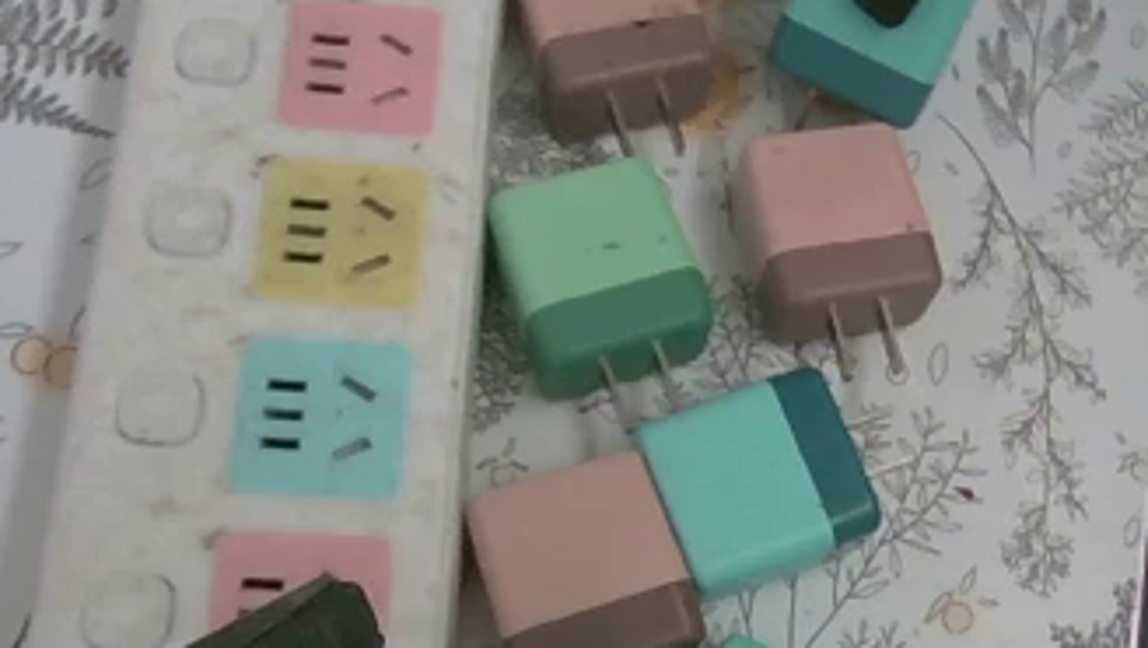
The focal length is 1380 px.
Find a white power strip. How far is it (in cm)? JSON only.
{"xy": [271, 401], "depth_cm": 28.0}
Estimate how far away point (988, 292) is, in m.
0.35
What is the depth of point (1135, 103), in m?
0.38
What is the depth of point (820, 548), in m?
0.30
